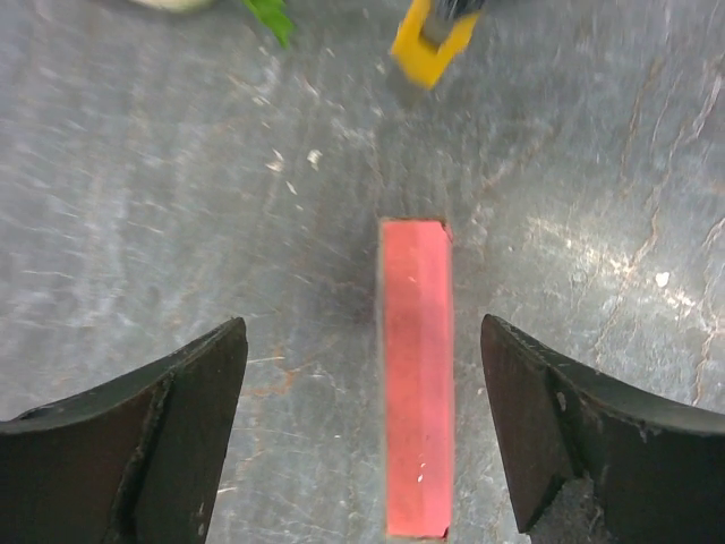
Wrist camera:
In camera coordinates, the green leaf located at (278, 23) has a depth of 9.9 in.
Lining my fingers up with the green leaf located at (278, 23) takes a sideways move of 1.9 in to the left.
